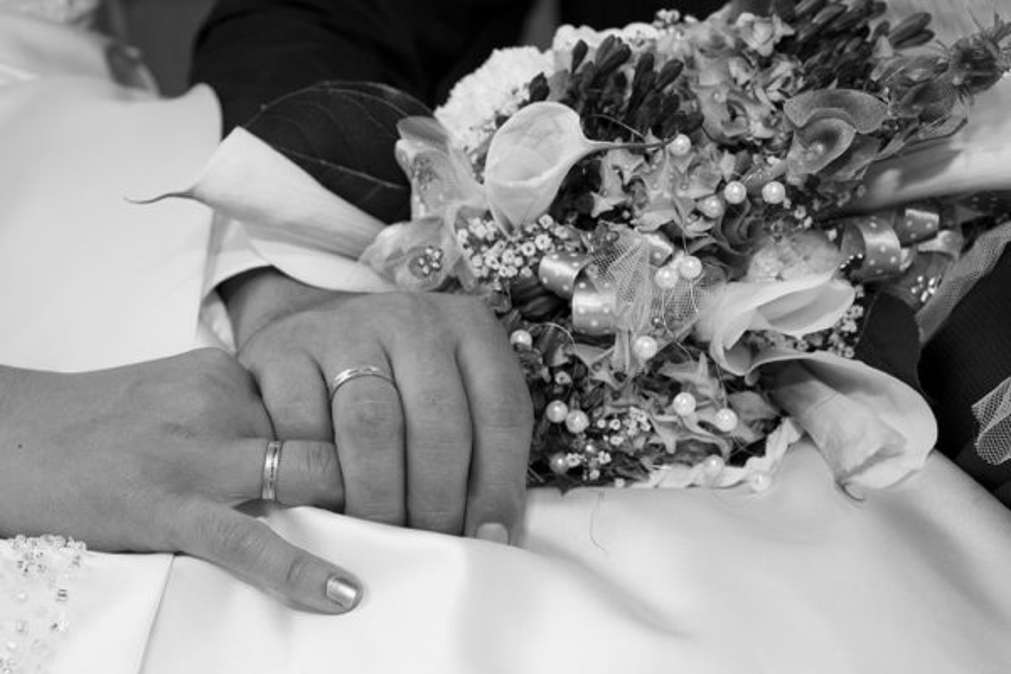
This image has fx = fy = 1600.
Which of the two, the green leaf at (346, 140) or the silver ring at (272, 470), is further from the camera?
The green leaf.
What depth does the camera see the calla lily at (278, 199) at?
Roughly 59.6 centimetres.
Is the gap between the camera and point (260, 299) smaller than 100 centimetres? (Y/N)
Y.
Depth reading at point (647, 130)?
Roughly 54.9 centimetres.
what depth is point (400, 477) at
Roughly 53.2 centimetres.
